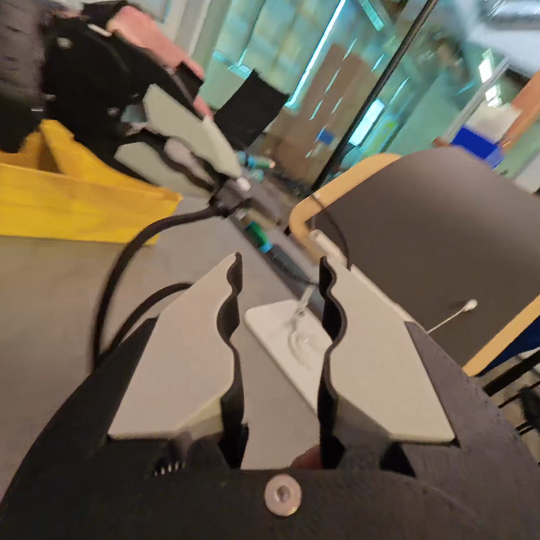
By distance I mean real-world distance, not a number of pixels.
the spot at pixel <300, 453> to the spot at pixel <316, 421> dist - 60 mm
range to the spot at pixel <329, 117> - 3722 mm
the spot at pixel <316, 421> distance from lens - 402 mm
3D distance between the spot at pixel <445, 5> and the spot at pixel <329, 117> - 1671 mm
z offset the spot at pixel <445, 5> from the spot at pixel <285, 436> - 3095 mm
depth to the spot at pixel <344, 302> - 100 mm
